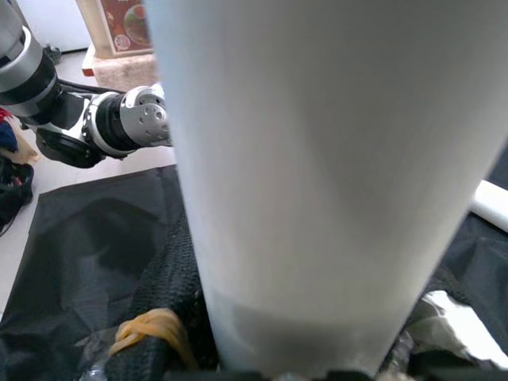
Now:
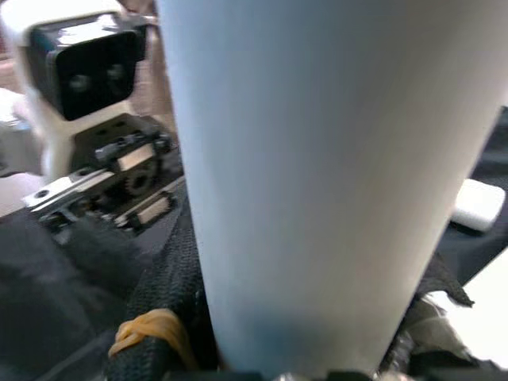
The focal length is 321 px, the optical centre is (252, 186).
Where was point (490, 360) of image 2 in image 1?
on the gripper
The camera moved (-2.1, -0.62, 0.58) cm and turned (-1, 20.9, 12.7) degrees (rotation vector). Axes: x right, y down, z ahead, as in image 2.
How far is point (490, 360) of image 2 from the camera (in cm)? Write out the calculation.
Match in image 1: it moves with the camera, so can't triangulate
Depth by eye: about 6.2 cm
